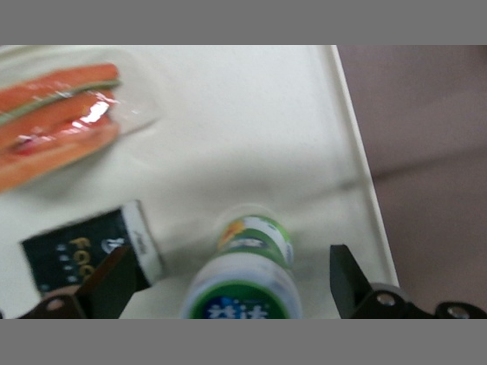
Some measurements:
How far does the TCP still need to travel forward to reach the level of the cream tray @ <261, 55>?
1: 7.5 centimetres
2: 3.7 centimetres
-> 1
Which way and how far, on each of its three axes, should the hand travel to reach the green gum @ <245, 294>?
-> right: 0.6 centimetres, then down: 1.0 centimetres, then back: 2.0 centimetres
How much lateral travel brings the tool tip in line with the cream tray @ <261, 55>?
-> right: 1.3 centimetres
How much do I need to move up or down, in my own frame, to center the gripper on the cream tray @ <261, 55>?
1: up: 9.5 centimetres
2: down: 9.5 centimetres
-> 1
